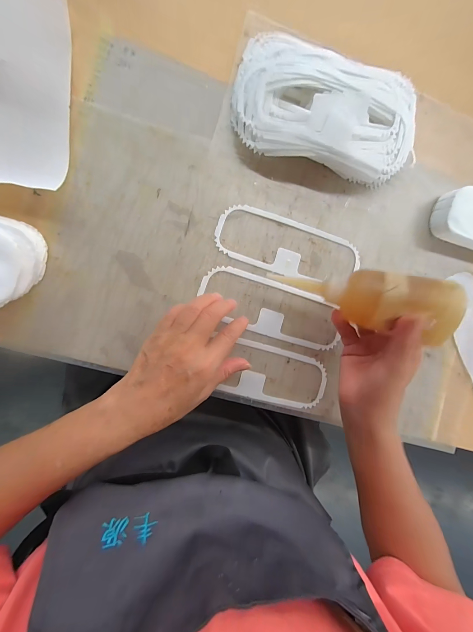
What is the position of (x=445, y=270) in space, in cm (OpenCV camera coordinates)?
(29.5, -6.5, 35.8)

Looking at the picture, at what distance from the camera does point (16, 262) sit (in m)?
0.246

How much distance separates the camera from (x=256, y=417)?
0.418 metres

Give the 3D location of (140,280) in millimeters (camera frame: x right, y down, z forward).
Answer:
(-114, -42, 302)

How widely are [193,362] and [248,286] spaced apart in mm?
130

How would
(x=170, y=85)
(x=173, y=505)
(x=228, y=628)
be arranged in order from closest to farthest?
(x=228, y=628) → (x=173, y=505) → (x=170, y=85)

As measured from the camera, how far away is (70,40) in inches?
10.76

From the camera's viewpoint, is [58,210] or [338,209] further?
[338,209]

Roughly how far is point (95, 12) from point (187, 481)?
49.8cm

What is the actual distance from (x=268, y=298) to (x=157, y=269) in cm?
14.1

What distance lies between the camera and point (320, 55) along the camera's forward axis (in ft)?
0.911

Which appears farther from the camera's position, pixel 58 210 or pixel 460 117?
pixel 460 117

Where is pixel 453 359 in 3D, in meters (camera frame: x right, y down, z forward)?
(0.311, 0.062, 0.363)

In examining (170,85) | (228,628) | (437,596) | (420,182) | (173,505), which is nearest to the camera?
(228,628)

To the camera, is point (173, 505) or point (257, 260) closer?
point (173, 505)

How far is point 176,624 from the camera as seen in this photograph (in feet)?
0.454

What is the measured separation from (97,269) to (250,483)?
0.284 m

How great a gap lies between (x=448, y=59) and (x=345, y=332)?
1.342 ft

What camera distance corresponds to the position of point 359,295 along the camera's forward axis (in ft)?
0.816

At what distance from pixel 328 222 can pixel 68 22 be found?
0.361m

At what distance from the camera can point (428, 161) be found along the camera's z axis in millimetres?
348

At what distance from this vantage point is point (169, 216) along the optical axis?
11.97 inches

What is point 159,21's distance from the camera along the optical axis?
294 mm
